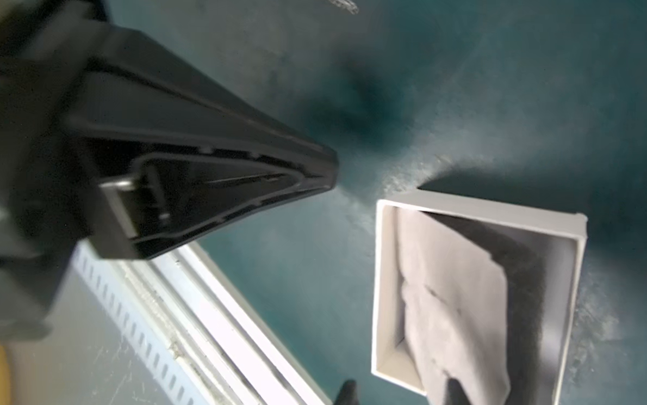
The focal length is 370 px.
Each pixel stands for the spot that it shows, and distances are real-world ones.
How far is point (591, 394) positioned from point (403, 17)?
0.164 metres

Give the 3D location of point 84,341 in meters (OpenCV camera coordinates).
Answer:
(-0.227, 0.127, 0.414)

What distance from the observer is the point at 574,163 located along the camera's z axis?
0.120 meters

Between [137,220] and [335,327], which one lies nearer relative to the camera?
[137,220]

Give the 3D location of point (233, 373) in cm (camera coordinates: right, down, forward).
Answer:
(-5.8, 10.9, 27.1)

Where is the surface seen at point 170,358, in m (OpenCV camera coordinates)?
(-0.114, 0.113, 0.316)

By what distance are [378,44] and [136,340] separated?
1.013 ft

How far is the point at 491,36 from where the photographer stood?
13.1 cm

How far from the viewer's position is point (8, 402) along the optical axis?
1.840 feet

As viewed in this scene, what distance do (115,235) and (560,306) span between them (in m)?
0.160

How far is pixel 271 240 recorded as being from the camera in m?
0.228

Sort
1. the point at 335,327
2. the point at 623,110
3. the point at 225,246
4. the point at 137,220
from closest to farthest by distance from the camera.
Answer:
the point at 623,110, the point at 137,220, the point at 335,327, the point at 225,246

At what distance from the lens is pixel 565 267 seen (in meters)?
0.118

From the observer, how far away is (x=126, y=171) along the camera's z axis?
127 mm

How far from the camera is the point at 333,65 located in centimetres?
17.9

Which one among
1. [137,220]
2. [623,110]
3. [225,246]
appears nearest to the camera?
[623,110]

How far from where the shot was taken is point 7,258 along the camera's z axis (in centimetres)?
10.8

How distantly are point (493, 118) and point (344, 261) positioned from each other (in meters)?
0.101

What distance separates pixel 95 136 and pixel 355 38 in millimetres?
108

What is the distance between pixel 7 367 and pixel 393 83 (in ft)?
2.037

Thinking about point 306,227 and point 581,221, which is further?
point 306,227

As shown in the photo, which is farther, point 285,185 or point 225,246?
point 225,246

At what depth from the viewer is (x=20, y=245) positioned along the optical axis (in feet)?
0.341
